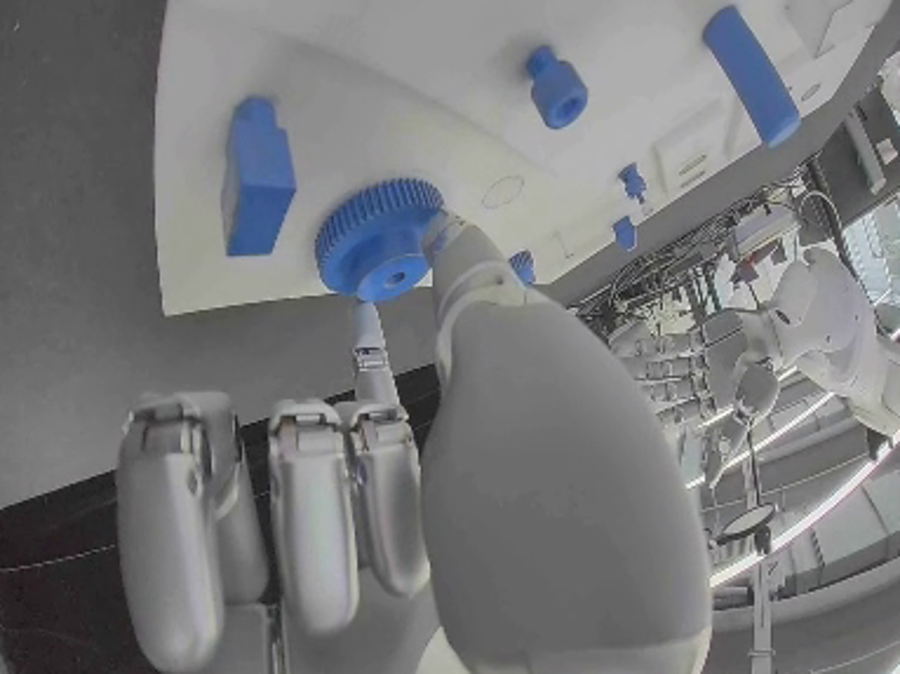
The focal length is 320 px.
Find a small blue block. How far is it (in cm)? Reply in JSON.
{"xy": [257, 172], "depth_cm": 5.4}
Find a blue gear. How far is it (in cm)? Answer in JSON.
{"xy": [381, 238], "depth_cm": 11.6}
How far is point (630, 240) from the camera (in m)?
0.26
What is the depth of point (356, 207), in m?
0.10
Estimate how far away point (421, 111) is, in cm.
8.6
